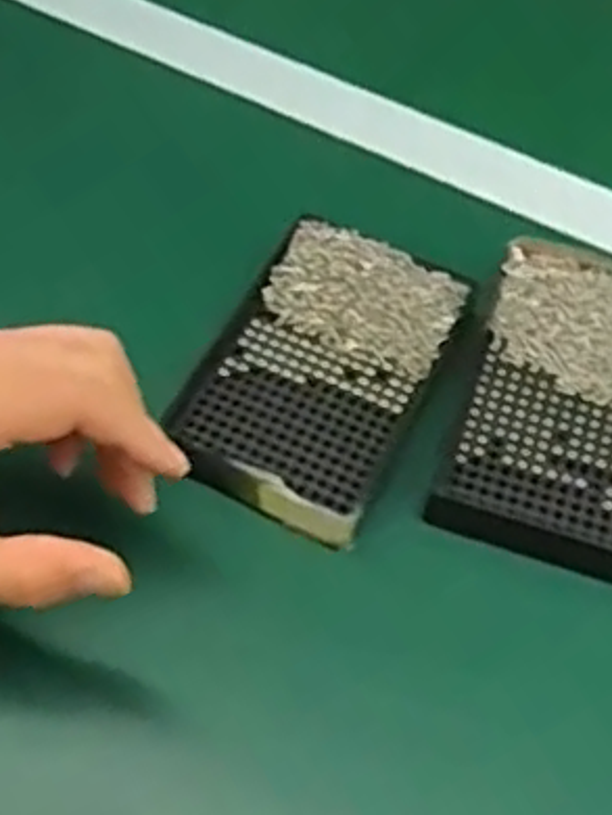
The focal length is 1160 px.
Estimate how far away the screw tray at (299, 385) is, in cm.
48.5
